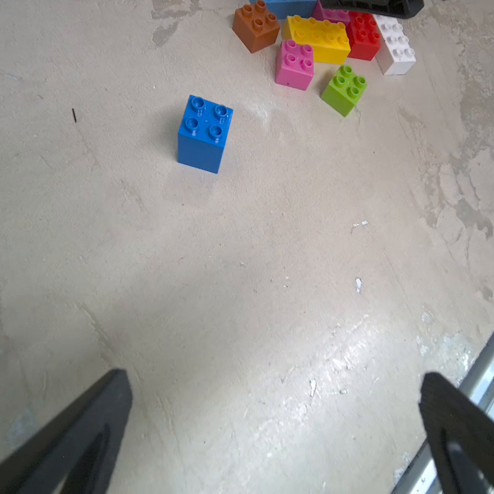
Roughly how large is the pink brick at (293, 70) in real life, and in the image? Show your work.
True size ≈ 3.8 cm
Edges: (290, 86), (300, 45)
Apparent size = √((300 − 290)² + (86 − 45)²) = 42 px
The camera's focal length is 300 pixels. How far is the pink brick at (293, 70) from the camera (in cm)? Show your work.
Distance from the camera = focal length × true size ÷ apparent size = 300 × 3.8 ÷ 42 = 27.1 cm
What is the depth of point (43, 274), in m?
0.18
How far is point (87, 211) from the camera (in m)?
0.20
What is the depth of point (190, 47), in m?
0.27
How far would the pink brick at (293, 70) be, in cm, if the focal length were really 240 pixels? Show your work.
Distance from the camera = focal length × true size ÷ apparent size = 240 × 3.8 ÷ 42 = 21.7 cm
